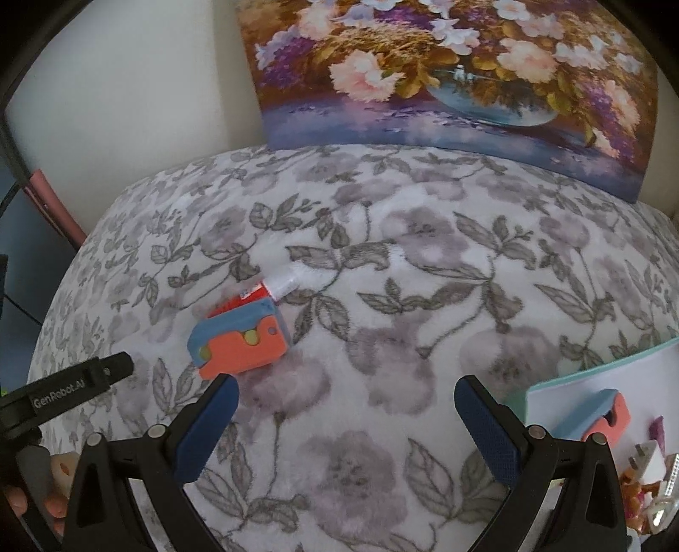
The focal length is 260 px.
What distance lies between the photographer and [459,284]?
17.4cm

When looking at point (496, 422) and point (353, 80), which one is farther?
point (353, 80)

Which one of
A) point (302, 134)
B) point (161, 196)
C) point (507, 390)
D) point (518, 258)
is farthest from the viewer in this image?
point (161, 196)

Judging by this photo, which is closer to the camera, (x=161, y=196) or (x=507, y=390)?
(x=507, y=390)

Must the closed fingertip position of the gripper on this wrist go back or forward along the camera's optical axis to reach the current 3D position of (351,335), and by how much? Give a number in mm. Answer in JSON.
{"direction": "forward", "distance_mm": 41}

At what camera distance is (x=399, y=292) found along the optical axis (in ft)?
0.59

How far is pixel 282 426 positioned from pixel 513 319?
17.0 cm

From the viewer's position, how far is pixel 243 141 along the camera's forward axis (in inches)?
15.26

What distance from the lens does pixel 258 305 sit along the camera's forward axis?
157 millimetres

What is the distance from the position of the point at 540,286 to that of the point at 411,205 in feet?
0.44

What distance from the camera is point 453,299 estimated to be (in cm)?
17.0

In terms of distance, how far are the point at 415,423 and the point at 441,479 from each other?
0.130ft

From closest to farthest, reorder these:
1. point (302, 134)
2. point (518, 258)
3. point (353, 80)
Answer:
1. point (518, 258)
2. point (353, 80)
3. point (302, 134)

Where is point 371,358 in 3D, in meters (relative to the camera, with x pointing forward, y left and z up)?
(0.160, -0.017, -0.037)

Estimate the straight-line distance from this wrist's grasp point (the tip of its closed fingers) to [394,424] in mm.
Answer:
47

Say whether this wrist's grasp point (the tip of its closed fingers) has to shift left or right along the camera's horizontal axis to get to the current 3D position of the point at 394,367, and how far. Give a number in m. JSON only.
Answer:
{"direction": "right", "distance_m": 0.030}

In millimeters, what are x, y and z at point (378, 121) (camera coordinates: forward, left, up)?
(268, -43, 220)

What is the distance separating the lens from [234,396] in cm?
10.0

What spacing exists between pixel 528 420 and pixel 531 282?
0.10 metres

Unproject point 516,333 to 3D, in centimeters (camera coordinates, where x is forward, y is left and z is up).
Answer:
(14.9, -11.7, -2.3)

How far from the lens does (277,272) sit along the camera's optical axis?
19.2 centimetres

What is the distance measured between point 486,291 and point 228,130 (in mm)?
482

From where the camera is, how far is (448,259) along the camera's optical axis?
18.7 cm

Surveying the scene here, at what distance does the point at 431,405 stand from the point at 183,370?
0.18 m

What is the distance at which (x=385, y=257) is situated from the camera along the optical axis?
0.20 metres

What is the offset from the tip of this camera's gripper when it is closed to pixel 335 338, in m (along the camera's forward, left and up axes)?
(0.042, 0.007, 0.011)

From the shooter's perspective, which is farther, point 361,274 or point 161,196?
point 161,196
